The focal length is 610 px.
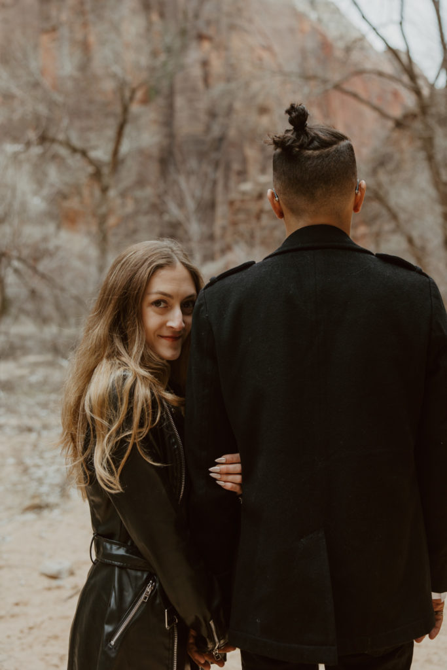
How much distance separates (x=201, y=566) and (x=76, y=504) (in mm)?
4663

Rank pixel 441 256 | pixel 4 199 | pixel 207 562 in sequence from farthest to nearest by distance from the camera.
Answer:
pixel 441 256
pixel 4 199
pixel 207 562

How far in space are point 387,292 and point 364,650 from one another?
0.90 metres

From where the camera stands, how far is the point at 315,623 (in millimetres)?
1487

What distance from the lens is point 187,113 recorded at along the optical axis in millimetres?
25828

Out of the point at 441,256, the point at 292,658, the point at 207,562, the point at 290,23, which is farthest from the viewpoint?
the point at 290,23

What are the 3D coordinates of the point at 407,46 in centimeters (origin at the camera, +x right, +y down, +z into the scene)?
(271, -425, 891)

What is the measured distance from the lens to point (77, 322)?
1407cm

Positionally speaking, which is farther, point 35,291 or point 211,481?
point 35,291

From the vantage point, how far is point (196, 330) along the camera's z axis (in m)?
1.67

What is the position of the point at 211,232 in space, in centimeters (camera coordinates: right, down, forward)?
(-52, -424, 2508)

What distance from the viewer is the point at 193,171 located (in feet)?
83.6

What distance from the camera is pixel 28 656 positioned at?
343cm

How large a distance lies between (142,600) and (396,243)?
1926 cm

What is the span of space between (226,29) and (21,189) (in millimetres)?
18660

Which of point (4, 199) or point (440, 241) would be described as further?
point (440, 241)

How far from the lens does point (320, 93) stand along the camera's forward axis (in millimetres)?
10117

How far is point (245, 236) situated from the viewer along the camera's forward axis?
69.3 feet

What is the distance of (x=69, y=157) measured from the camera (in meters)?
20.7

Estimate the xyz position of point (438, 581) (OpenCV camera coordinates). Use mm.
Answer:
(593, 680, 1666)

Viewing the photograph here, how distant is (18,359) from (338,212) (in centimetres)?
1409

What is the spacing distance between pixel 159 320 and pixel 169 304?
71 mm

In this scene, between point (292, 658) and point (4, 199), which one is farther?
point (4, 199)
